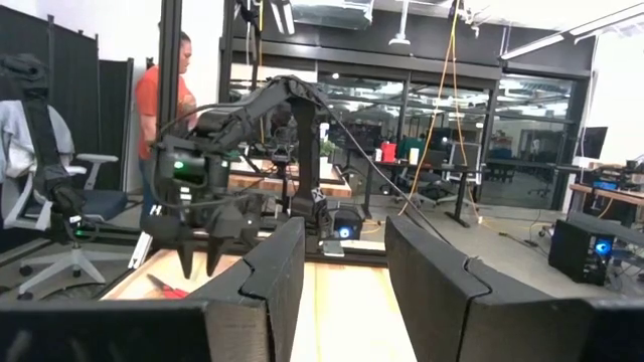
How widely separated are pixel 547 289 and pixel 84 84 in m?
4.359

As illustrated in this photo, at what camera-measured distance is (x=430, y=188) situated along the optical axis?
514.1 centimetres

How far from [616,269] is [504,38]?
3.217 metres

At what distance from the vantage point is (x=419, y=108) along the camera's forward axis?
484.8cm

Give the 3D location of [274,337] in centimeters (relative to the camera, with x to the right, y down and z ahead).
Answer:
(-0.9, 3.2, 6.5)

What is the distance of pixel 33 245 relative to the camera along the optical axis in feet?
8.150

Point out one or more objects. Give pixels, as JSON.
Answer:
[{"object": "person", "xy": [146, 99]}]

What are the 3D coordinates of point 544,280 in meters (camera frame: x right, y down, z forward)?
(2.024, 0.918, 2.934)

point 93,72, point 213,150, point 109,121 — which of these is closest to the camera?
point 213,150

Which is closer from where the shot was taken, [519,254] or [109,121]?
[109,121]

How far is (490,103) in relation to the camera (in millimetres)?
4793

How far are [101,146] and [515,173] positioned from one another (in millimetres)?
5473

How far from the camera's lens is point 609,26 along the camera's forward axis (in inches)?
159.81

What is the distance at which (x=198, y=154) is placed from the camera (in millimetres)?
502

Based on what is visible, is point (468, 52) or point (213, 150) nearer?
point (213, 150)

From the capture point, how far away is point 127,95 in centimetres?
343.7

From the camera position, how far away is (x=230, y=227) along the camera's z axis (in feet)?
1.700

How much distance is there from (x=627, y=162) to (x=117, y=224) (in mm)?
4377
